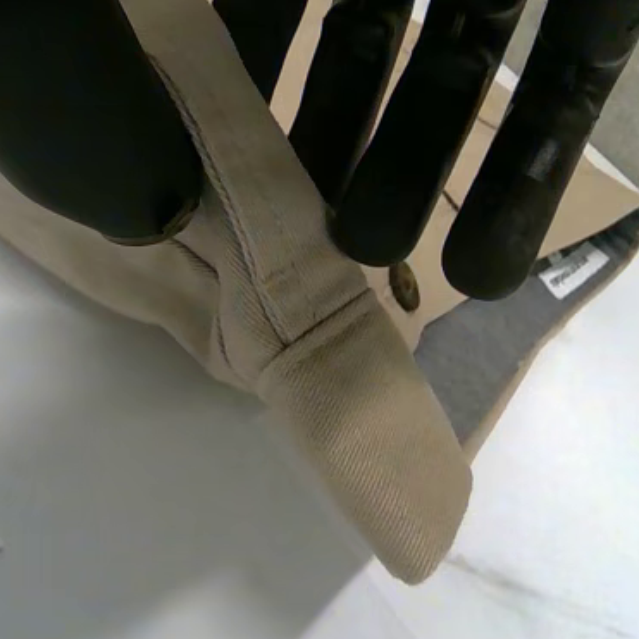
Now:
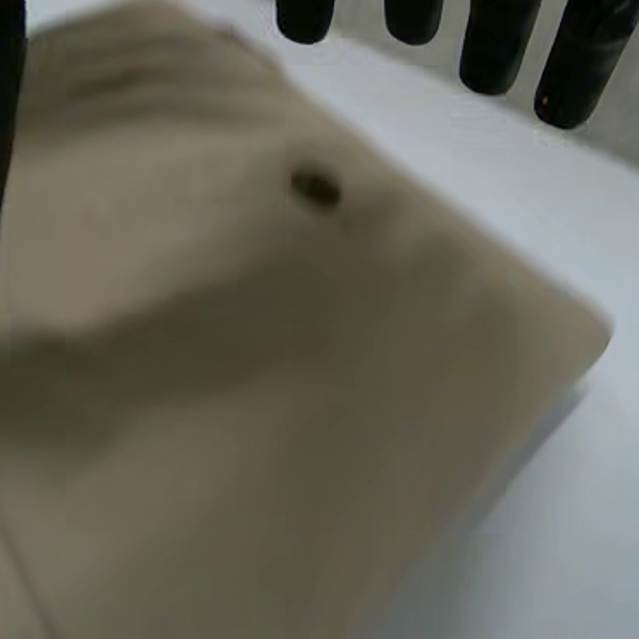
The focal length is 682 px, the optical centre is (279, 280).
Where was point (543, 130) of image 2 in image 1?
hidden
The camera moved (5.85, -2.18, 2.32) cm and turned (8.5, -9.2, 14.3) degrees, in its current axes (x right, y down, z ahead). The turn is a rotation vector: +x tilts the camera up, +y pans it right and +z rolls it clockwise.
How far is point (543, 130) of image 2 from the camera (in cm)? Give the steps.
In image 1: hidden, so can't triangulate
Depth by eye ≈ 59.8 cm
